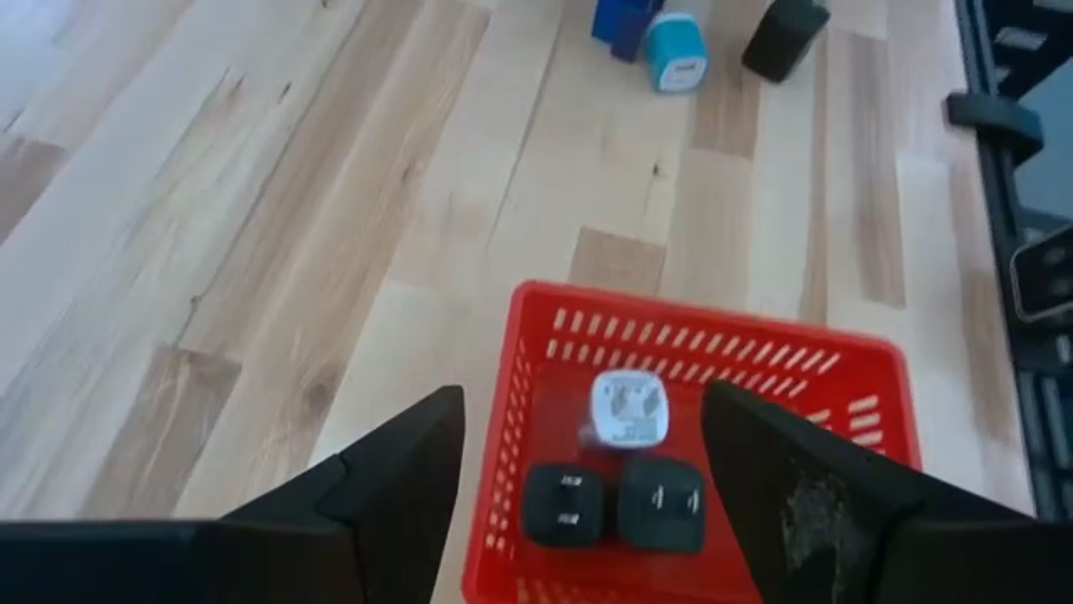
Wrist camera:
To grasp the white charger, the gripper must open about 30 mm.
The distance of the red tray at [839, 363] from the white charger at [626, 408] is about 90 mm.
